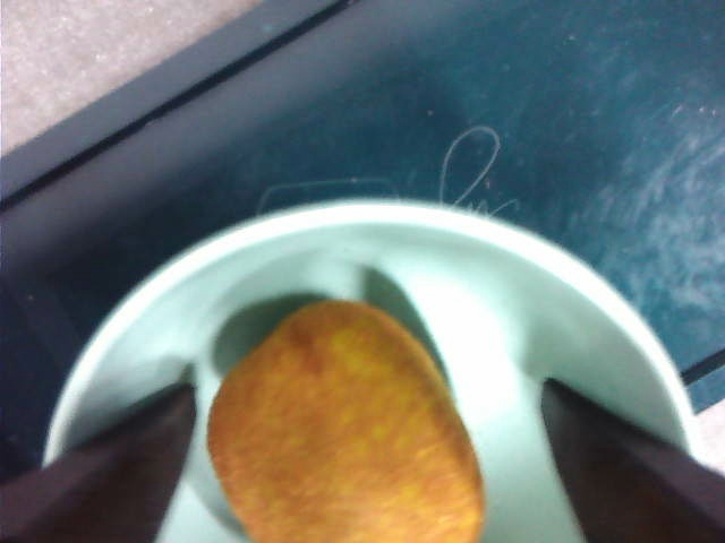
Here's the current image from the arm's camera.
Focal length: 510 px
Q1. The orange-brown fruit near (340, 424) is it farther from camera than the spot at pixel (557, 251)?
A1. no

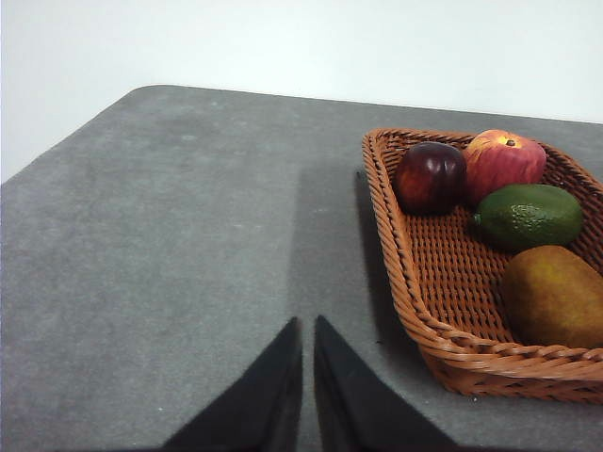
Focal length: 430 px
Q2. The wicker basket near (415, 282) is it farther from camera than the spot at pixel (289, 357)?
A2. yes

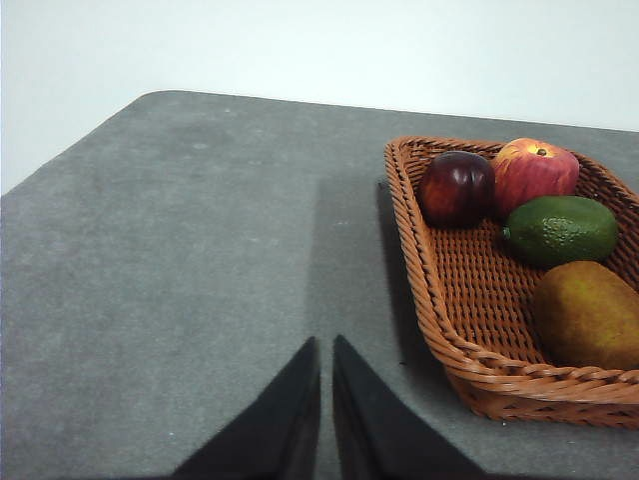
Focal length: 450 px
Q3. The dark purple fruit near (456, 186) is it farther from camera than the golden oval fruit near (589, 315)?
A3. yes

